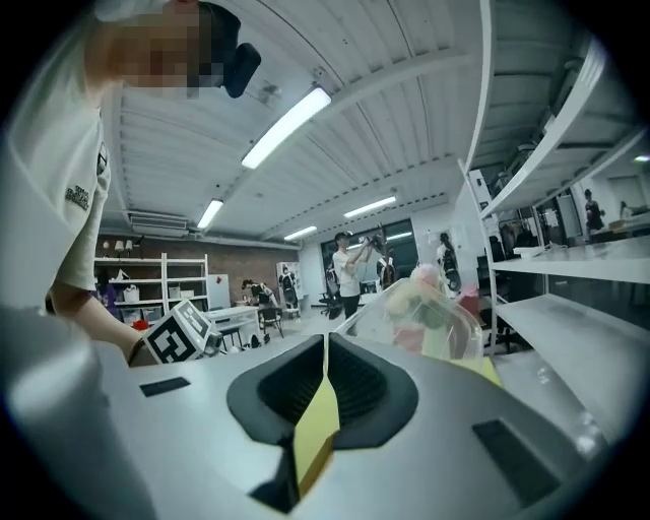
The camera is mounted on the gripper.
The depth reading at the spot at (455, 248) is 10.6 ft.
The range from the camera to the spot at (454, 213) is 11.0 ft.
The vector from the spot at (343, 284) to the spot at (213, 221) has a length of 11.0 ft.
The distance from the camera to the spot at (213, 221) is 10.4 ft.
